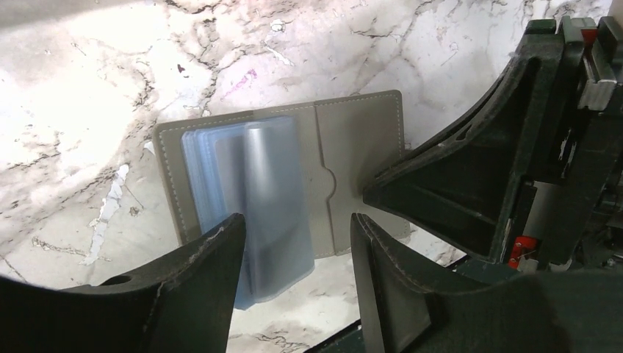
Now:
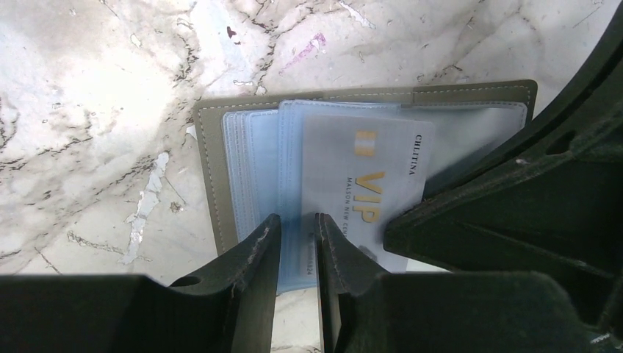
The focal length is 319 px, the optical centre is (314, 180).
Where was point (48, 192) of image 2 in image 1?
[15, 202]
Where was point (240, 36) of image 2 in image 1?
[188, 71]
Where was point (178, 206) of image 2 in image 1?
[137, 210]
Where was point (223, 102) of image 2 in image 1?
[179, 123]
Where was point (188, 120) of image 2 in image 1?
[145, 138]
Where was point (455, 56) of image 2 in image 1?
[358, 85]
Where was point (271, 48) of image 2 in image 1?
[213, 81]
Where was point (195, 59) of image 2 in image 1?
[151, 89]
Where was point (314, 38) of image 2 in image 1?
[248, 73]
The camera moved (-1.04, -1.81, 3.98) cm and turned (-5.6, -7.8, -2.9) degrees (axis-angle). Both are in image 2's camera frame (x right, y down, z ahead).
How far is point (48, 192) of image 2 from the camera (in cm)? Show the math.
Match in image 1: (15, 202)
Lens distortion: small
Without the rotation = (15, 202) rotated by (5.6, 7.8, 2.9) degrees = (88, 158)
Shift in x = 88 − 48 = 40 px
Pixels from centre = 88 − 314 = -226 px
Depth = (focal length × move right − pixels from centre × move ahead) ÷ shift = (319 × (-1.04) − (-226) × 3.98) ÷ 40 = (-331.76 − (-899.48)) ÷ 40 = 567.72 ÷ 40 = 14.2 cm
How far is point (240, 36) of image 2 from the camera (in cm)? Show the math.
Match in image 1: (188, 71)
Lens distortion: small
Without the rotation = (188, 71) rotated by (5.6, 7.8, 2.9) degrees = (238, 35)
Shift in x = 238 − 240 = -2 px, too small to triangulate
Depth by eye ≈ 13.8 cm
